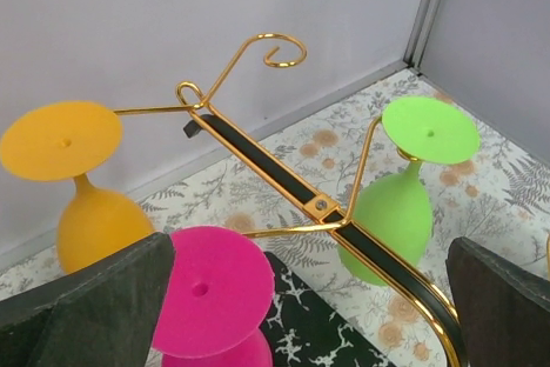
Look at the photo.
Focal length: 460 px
Query: If I'm looking through this camera, how far away is the orange foot disc seen at 62,140 (centimeters)? Digits only.
Result: 29.9
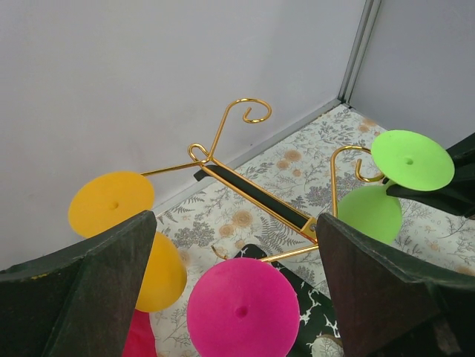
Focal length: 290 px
Query: If I'm looking through this camera, how far away is the red cloth seen at 141,338 (centimeters)? Digits only.
Result: 42.7
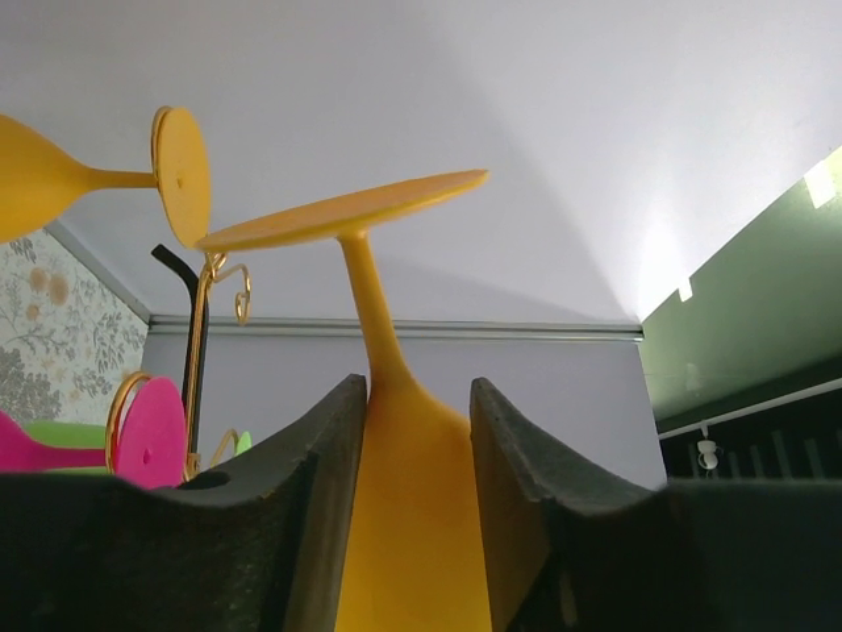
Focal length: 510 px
Query: If I'm looking through this camera, how far away is the stem seen at 387,362 (centimeters)? Digits only.
Result: 14.2
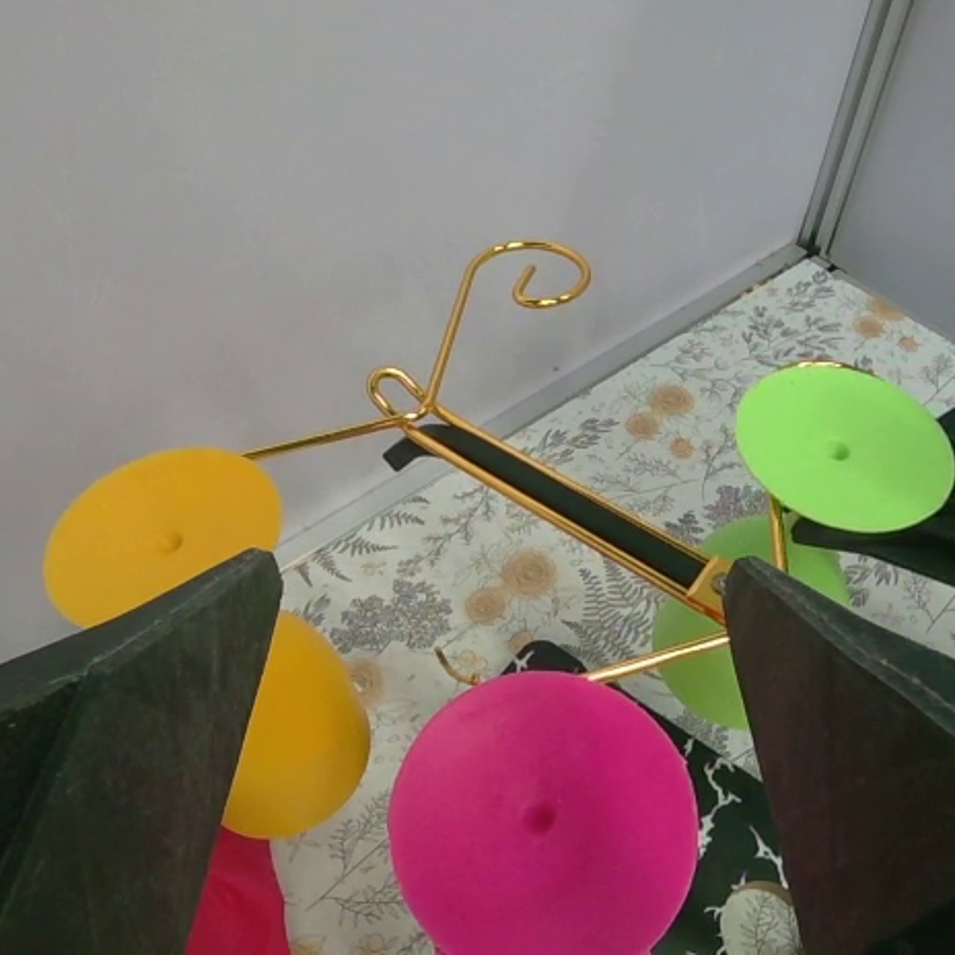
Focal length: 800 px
Query: If I'm looking through this camera, how far away is the red cloth seen at 243,912 (centimeters)? Digits only.
Result: 42.6
